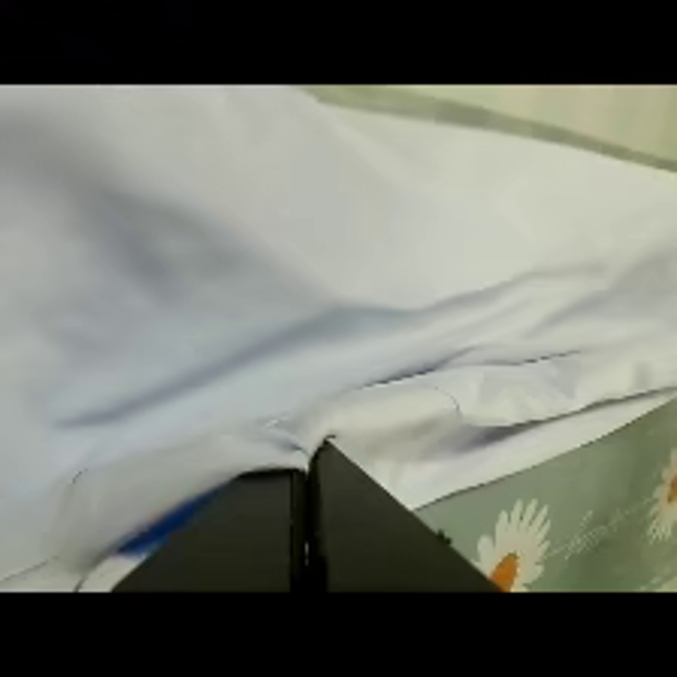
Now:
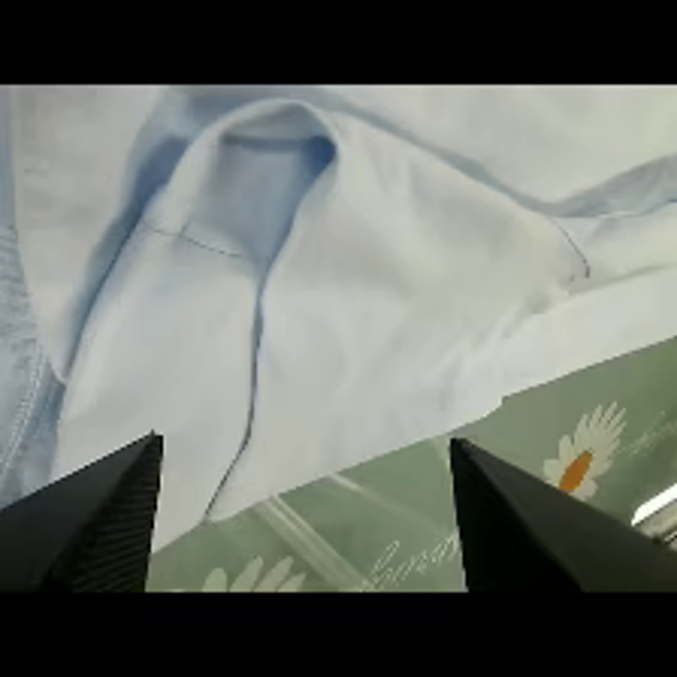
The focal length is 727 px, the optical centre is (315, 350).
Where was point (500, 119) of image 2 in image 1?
[354, 198]
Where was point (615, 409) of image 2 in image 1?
[536, 506]
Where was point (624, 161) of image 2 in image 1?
[497, 247]
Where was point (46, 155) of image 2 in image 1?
out of view
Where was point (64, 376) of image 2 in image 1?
out of view
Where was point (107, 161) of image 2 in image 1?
out of view
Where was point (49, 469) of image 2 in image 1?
out of view
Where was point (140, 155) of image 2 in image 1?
out of view
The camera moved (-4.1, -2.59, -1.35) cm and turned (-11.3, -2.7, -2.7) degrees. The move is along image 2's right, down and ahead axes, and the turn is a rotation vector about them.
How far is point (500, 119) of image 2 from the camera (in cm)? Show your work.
Match in image 1: (354, 198)
Lens distortion: small
Corrected for the turn = (354, 198) rotated by (11.3, 2.7, 2.7) degrees = (403, 42)
Shift in x = 403 − 500 = -97 px
Pixels from centre = 403 − 315 = 88 px
Depth = (focal length × move right − pixels from centre × move ahead) ÷ shift = (727 × (-4.1) − 88 × (-1.35)) ÷ (-97) = (-2980.7 − (-118.8)) ÷ (-97) = -2861.9 ÷ (-97) = 29.5 cm
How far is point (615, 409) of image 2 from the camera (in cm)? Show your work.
Match in image 1: (536, 506)
Lens distortion: small
Corrected for the turn = (536, 506) rotated by (11.3, 2.7, 2.7) degrees = (564, 372)
Shift in x = 564 − 615 = -51 px
Pixels from centre = 564 − 315 = 249 px
Depth = (focal length × move right − pixels from centre × move ahead) ÷ shift = (727 × (-4.1) − 249 × (-1.35)) ÷ (-51) = (-2980.7 − (-336.15)) ÷ (-51) = -2644.55 ÷ (-51) = 51.9 cm
